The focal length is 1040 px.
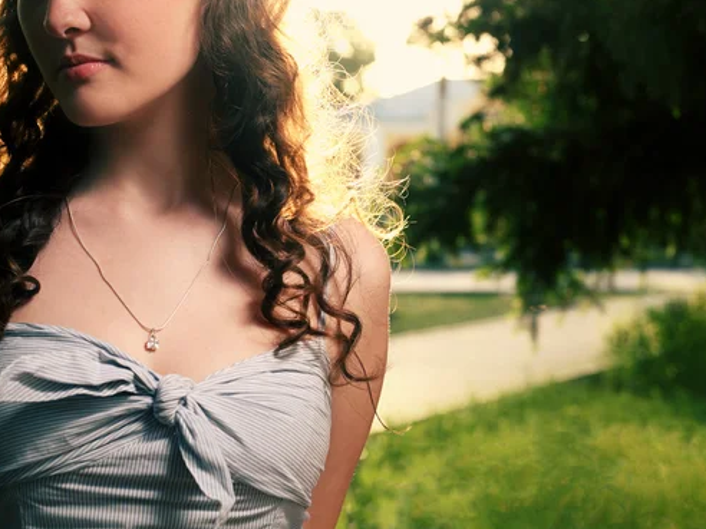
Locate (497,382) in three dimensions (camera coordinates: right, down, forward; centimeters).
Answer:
(162, 132, 1175)

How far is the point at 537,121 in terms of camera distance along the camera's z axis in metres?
5.67

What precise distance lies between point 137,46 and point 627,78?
308 centimetres

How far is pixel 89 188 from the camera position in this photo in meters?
1.53

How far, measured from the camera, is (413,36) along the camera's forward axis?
4905 millimetres

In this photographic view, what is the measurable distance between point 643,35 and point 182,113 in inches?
110

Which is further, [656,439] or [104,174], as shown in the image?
[656,439]

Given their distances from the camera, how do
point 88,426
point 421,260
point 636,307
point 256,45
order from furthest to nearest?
point 636,307, point 421,260, point 256,45, point 88,426

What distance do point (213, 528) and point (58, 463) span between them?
207 millimetres

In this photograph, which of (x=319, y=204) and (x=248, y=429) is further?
(x=319, y=204)

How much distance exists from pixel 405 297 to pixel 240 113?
2158cm

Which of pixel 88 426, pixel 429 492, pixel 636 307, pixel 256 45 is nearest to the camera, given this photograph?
pixel 88 426

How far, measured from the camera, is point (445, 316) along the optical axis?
20.1 metres

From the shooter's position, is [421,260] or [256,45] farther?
[421,260]

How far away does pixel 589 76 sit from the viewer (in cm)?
470

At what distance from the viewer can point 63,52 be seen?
1.34 meters

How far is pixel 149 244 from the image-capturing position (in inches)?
57.9

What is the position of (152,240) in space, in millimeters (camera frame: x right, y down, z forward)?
(-285, -35, 1475)

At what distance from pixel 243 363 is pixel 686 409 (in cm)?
850

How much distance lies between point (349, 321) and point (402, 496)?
539 centimetres

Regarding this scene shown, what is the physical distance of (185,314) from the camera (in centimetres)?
140

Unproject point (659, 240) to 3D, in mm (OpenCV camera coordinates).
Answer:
(1526, -122, 5220)

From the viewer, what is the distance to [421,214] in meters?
5.14
